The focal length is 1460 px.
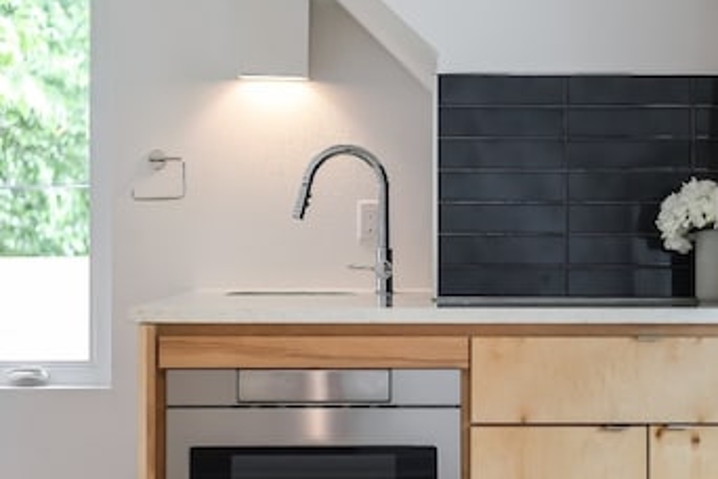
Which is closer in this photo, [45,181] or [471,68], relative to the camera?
[471,68]

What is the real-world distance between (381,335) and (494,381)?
0.25 m

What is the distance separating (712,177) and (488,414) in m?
0.95

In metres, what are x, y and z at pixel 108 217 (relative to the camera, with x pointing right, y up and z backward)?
(-0.73, 0.06, -4.27)

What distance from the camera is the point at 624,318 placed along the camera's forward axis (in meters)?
2.96

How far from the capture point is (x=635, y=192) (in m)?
3.52

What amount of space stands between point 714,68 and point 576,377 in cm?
96

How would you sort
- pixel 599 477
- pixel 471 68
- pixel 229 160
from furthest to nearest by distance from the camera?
1. pixel 229 160
2. pixel 471 68
3. pixel 599 477

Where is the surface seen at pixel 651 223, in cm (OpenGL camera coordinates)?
(71, 4, -352)

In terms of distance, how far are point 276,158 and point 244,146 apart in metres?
0.10

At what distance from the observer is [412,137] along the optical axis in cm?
417

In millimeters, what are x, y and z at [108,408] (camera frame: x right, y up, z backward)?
(-722, -487, -4228)

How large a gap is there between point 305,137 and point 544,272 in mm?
959

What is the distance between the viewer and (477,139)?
3527 millimetres

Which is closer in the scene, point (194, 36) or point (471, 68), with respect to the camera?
point (471, 68)

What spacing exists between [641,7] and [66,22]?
1737 millimetres

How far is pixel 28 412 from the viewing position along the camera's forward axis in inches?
167

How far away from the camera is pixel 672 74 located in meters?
3.51

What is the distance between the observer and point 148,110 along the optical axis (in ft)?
13.8

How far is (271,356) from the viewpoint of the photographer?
117 inches

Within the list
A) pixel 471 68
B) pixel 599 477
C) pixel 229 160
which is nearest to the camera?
pixel 599 477

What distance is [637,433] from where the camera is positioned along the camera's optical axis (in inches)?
117

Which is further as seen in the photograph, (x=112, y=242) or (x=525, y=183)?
(x=112, y=242)
